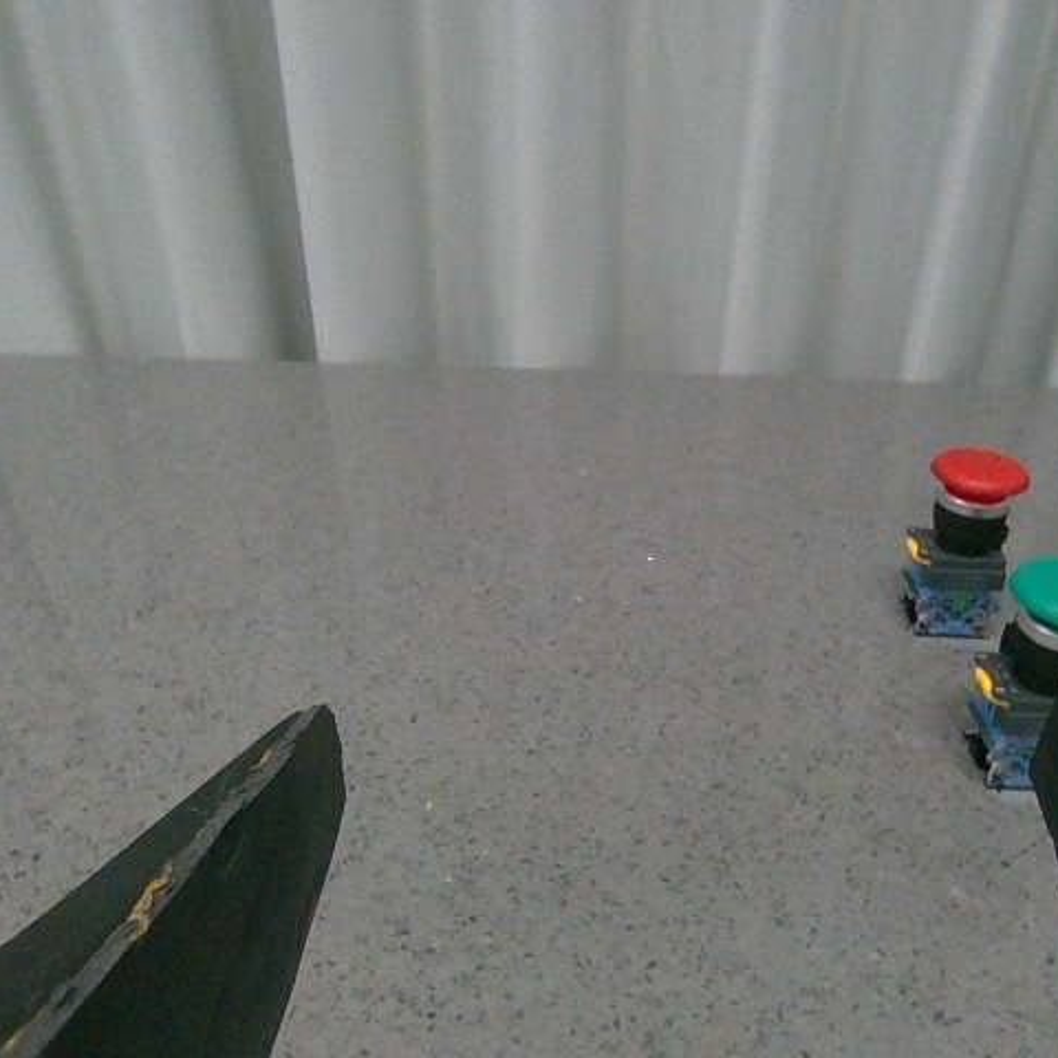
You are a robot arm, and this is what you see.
I'm wondering whether the red-capped button is less wide than 3 in. True or false?
Answer:
True
How far away from the viewer does the red-capped button sit?
Answer:
About 13.7 in
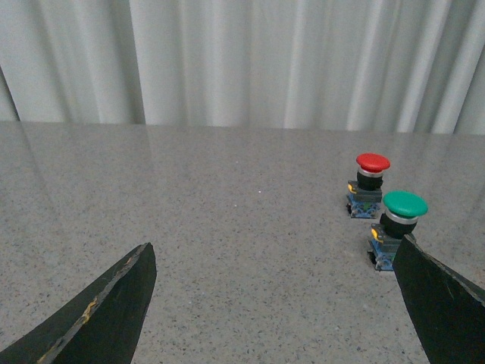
How far away from the viewer does the green-capped button seen at (405,204) sit?
Answer:
About 10.7 in
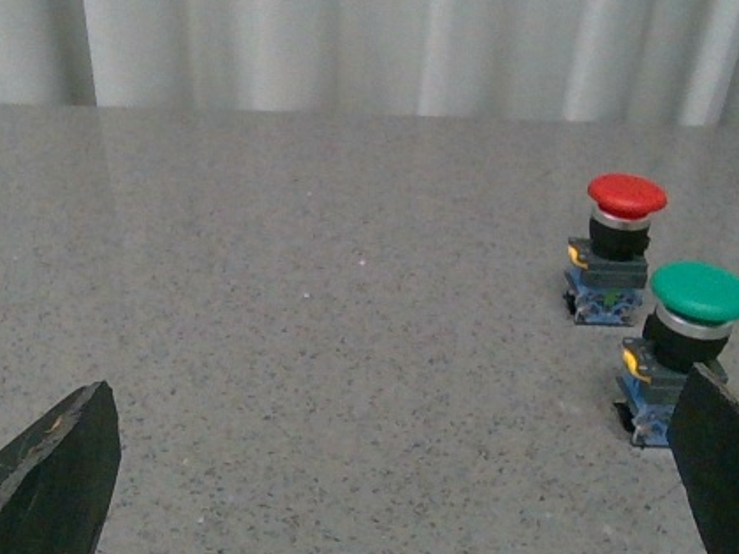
How far away from the viewer does the green-capped button seen at (701,292) sit?
Answer:
About 10.7 in
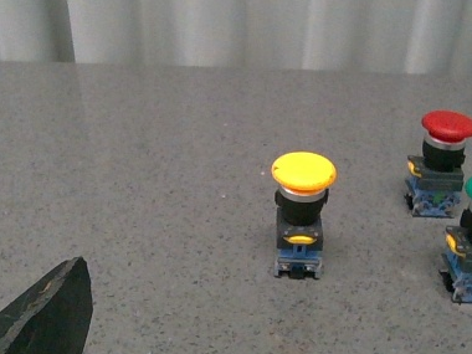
How far away from the viewer does the red-capped button seen at (452,127) sit?
Answer:
About 13.7 in
